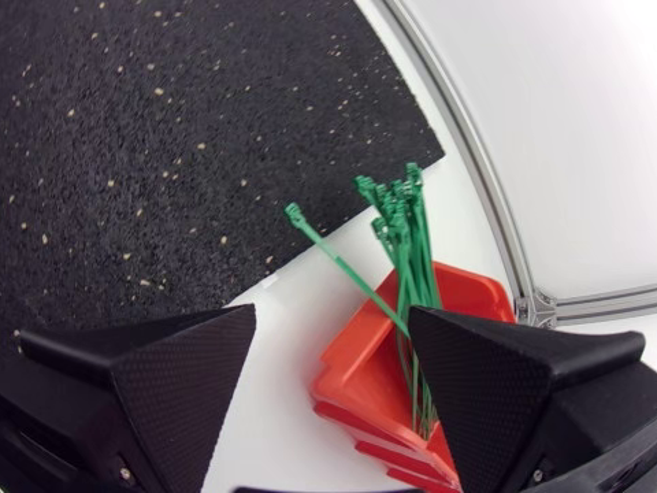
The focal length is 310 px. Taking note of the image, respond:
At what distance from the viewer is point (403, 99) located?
369mm

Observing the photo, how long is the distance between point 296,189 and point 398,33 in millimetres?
380

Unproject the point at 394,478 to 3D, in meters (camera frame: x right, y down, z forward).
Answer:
(0.071, 0.259, 0.270)

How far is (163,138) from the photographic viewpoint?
19.1 centimetres

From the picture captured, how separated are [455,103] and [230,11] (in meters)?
0.361

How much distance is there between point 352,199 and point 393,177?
7.1 cm

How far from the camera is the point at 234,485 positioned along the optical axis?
0.616 feet

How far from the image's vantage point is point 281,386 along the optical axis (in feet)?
0.755

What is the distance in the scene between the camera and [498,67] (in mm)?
384

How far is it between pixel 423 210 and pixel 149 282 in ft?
0.663

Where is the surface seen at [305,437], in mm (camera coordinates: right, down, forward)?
(-20, 166, 233)

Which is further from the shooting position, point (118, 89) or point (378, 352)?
point (378, 352)

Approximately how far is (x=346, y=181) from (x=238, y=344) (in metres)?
0.219

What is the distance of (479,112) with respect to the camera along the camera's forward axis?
17.72 inches

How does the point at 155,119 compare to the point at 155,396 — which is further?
the point at 155,119

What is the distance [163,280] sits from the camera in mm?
182

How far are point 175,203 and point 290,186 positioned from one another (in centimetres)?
9.5

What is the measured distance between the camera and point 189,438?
0.213ft

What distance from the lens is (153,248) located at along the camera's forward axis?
0.181m

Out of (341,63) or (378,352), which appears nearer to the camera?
(378,352)

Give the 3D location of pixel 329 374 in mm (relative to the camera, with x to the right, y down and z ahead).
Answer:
(0, 82, 189)

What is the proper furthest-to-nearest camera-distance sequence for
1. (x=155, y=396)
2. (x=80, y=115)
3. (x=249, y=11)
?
(x=249, y=11), (x=80, y=115), (x=155, y=396)

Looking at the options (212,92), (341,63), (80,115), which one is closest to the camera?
(80,115)
